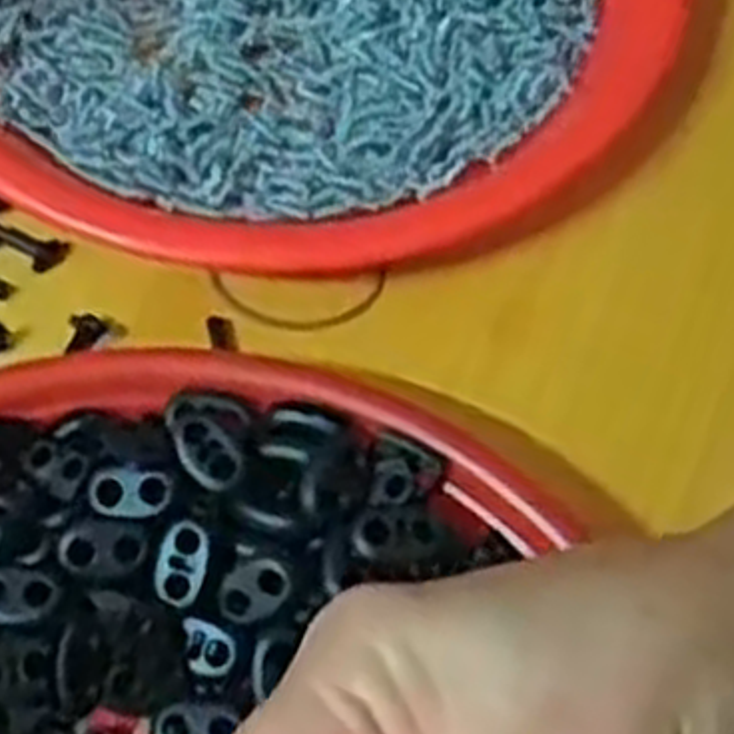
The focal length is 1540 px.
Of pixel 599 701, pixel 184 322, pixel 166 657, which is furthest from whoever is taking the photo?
pixel 184 322

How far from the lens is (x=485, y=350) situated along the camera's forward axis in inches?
15.82

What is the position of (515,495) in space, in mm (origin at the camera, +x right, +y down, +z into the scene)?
(33, 29, 348)

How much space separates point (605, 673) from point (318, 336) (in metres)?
0.168

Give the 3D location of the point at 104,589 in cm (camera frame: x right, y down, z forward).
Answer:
(-5.8, 4.9, 33.6)

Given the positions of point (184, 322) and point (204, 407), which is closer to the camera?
point (204, 407)

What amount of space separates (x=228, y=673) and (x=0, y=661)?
0.049m

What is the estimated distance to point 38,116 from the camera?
1.341 ft

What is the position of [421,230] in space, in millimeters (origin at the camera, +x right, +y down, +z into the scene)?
(14, -35, 394)

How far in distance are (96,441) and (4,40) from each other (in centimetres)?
13.9

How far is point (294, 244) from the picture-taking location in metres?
0.384

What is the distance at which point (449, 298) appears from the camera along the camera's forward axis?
399mm

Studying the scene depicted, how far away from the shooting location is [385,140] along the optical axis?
0.408m

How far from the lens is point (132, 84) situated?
418 mm

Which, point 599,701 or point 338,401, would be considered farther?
point 338,401

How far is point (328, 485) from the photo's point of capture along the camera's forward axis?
1.110 ft

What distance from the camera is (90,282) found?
0.396 meters

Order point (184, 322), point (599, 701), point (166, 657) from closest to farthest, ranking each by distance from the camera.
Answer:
point (599, 701), point (166, 657), point (184, 322)

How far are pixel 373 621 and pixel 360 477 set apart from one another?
81mm

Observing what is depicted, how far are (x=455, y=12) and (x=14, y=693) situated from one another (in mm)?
218

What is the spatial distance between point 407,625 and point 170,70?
21.2 centimetres

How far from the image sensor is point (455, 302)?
40.0cm
